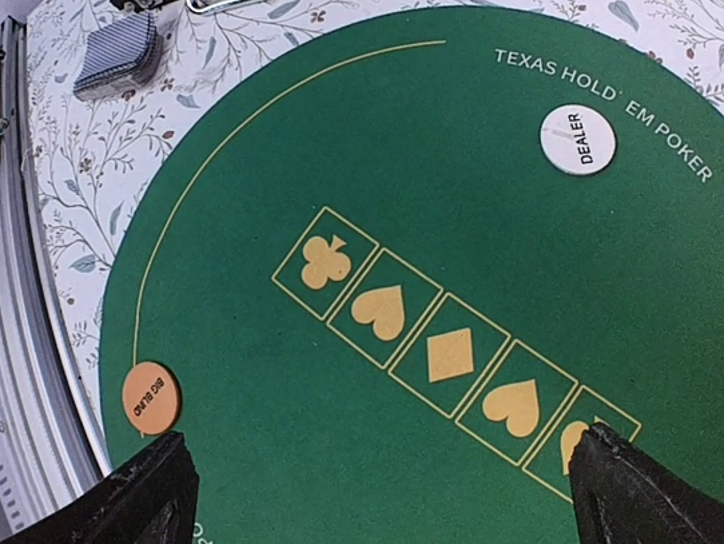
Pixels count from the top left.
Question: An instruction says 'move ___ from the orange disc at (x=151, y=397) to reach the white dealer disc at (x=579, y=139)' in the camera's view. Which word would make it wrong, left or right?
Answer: left

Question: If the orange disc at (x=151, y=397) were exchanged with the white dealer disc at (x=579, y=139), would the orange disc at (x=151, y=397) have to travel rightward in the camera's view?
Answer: yes

